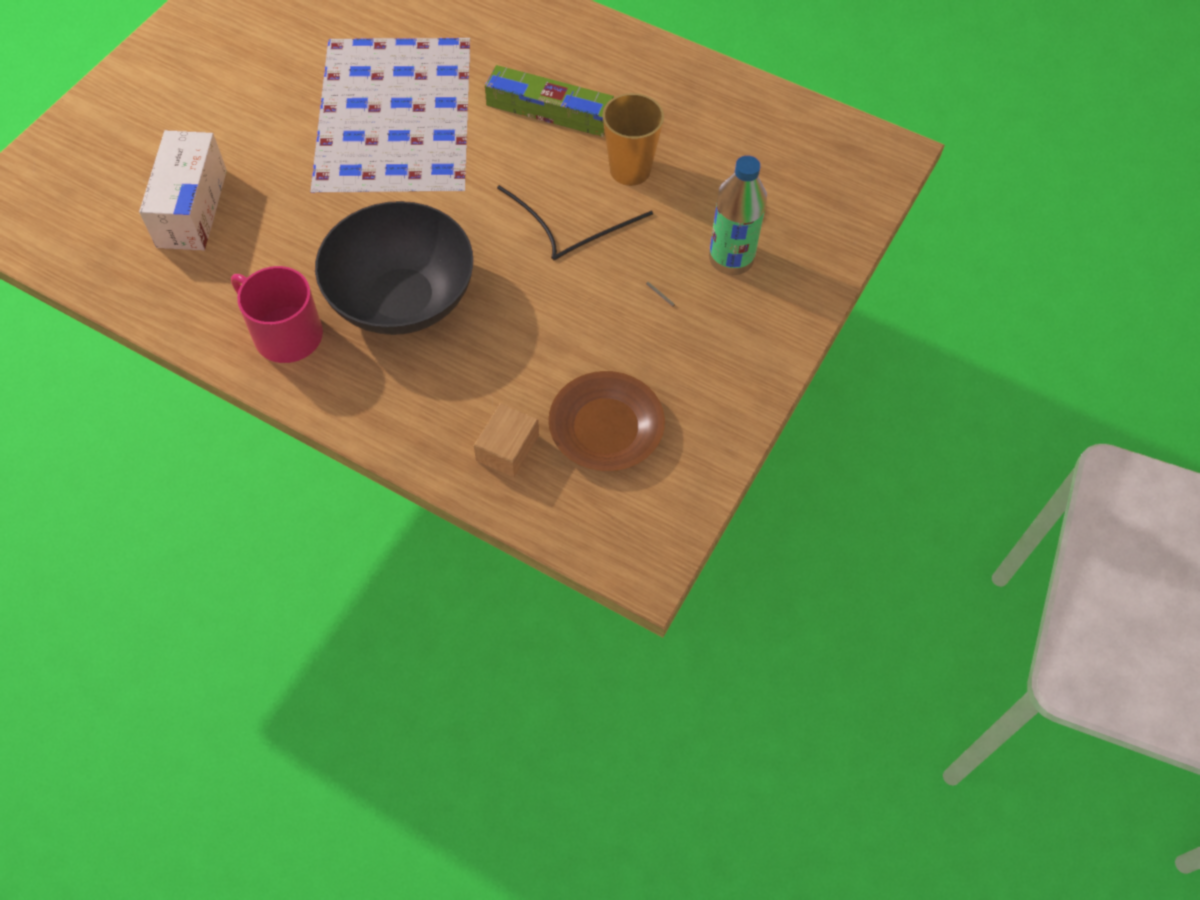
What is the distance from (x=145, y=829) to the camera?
1.918 metres

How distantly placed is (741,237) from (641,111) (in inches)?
9.66

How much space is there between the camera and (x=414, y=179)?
165.1cm

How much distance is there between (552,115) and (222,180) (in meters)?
0.464

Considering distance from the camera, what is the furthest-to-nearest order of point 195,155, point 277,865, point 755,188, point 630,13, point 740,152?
point 630,13 > point 277,865 > point 740,152 > point 195,155 > point 755,188

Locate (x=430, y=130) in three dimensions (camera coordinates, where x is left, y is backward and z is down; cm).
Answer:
(24.0, -169.6, -45.2)

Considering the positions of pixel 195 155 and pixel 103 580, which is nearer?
pixel 195 155

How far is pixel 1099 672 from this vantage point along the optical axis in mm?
1592

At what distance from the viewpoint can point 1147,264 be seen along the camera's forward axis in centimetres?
251.3

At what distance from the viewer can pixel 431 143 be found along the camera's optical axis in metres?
1.684

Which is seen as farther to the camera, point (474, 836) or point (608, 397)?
point (474, 836)

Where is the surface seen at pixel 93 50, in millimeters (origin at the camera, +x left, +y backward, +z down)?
(1169, -2766, -922)

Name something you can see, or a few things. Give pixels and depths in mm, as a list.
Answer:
- cup (633, 122): 1630 mm
- bowl (394, 267): 1570 mm

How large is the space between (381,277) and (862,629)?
106.9 centimetres

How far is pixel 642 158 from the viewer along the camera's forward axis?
1.600 metres

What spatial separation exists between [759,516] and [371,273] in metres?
0.945

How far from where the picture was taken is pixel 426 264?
157.1 cm

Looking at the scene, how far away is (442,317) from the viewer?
4.852 ft
